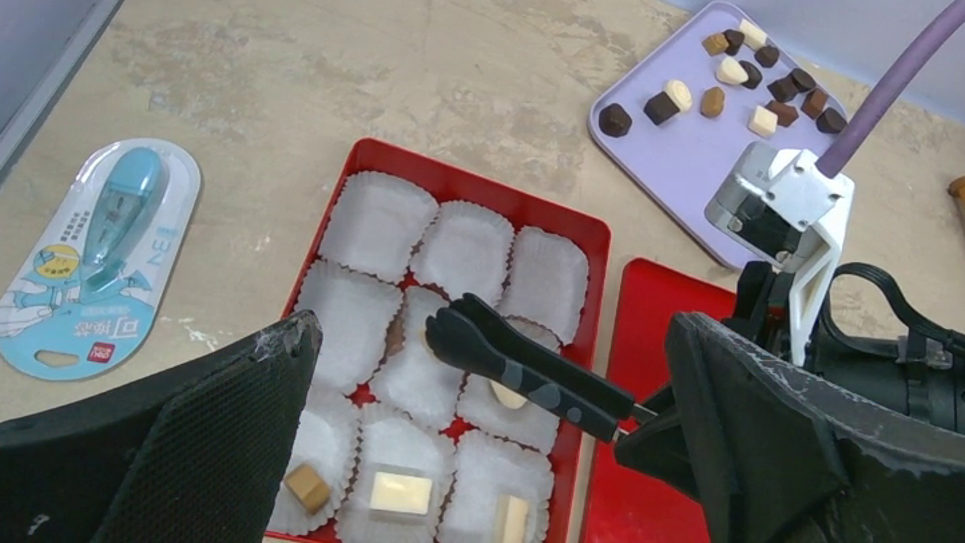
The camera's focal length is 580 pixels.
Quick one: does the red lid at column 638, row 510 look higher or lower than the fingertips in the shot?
lower
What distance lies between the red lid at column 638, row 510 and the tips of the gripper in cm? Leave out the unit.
33.3
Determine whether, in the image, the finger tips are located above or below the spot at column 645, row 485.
above
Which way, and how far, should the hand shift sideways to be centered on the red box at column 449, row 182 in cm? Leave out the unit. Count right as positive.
-5.6
